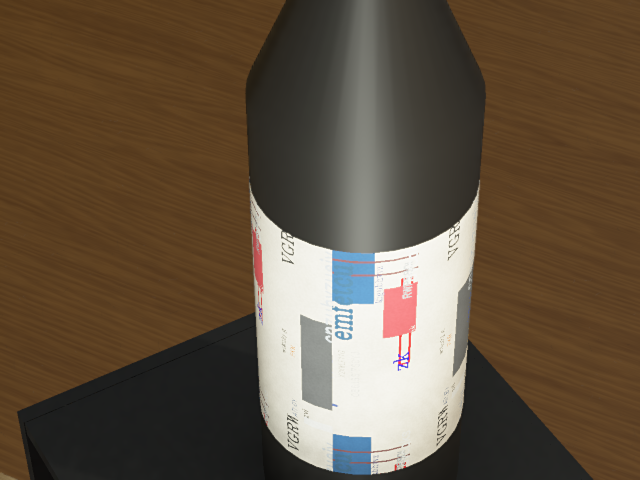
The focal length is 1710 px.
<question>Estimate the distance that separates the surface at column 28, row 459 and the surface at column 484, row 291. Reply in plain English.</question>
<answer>Around 163.8 cm, point to point.</answer>
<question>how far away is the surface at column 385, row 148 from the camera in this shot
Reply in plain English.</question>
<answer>I'd estimate 51.2 cm.</answer>
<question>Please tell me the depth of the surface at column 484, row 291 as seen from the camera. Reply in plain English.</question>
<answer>The camera is 230.8 cm from the surface at column 484, row 291.</answer>
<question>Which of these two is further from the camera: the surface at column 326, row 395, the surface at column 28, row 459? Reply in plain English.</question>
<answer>I think the surface at column 28, row 459.</answer>
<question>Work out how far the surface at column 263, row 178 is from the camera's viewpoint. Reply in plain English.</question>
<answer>54.1 cm or so.</answer>
